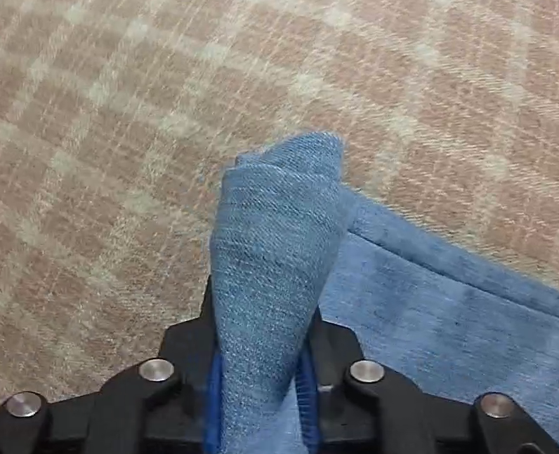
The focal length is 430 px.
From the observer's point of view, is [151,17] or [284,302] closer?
[284,302]

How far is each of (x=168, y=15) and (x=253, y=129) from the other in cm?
8.0

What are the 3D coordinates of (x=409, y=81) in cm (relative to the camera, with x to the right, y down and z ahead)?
(6.1, -6.6, 18.6)

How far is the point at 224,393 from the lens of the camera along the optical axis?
0.089m

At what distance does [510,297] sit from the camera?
0.165 meters

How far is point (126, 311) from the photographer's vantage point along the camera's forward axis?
18.6 cm

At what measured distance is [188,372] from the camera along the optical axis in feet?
0.274

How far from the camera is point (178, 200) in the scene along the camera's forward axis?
19.0cm

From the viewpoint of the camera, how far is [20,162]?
0.650ft

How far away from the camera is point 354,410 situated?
0.077m

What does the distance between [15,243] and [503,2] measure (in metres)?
0.287

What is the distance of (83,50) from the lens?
20.2 cm

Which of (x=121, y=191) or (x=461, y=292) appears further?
(x=121, y=191)

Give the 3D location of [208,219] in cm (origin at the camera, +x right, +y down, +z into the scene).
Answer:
(-3.1, -0.3, 18.7)

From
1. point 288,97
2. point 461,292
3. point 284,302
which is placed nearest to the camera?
point 284,302

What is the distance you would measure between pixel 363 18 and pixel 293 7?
36 millimetres

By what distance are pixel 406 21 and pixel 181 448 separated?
0.661ft

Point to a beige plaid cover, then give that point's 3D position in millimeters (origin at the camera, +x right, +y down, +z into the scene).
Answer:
(178,38), at (-50, -93, 197)

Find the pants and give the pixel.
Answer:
[284,249]
